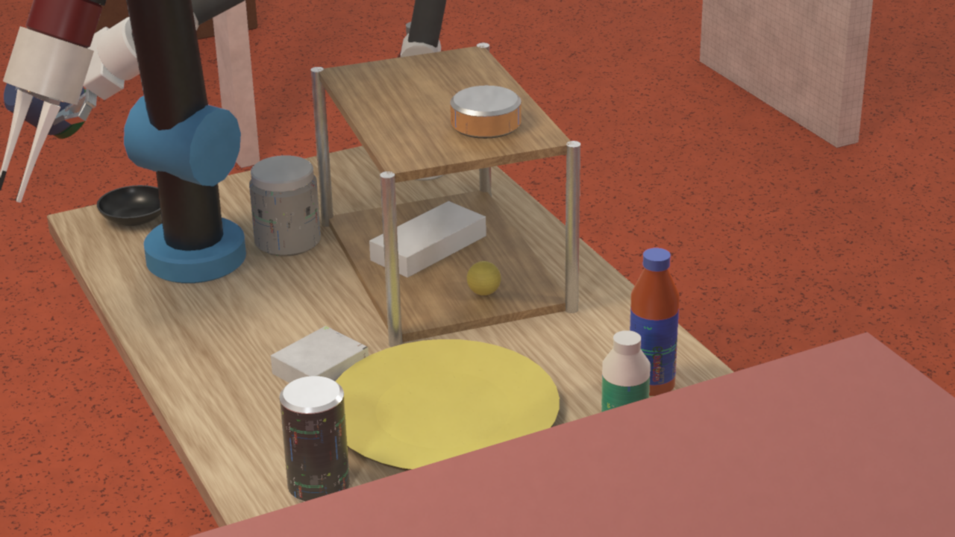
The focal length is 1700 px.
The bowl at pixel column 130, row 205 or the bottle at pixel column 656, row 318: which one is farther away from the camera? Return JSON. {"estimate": "bowl"}
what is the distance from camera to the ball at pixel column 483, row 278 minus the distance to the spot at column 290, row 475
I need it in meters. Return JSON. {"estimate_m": 0.33}
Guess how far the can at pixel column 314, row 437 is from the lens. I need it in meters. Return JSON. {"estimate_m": 1.74}
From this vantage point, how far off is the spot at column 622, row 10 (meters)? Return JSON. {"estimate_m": 4.73}
